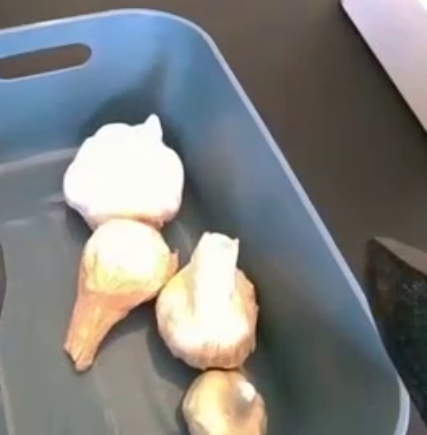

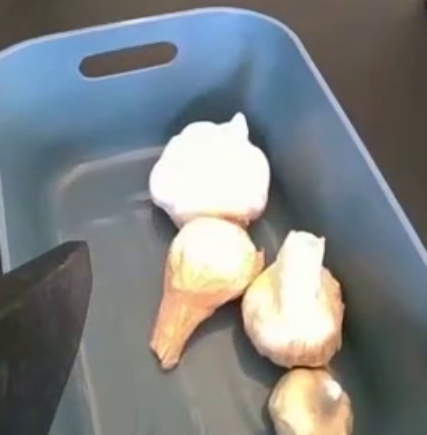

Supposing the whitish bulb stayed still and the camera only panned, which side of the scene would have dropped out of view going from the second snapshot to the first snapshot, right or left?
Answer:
left
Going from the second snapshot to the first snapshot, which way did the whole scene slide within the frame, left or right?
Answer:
left
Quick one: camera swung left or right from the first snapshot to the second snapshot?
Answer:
left
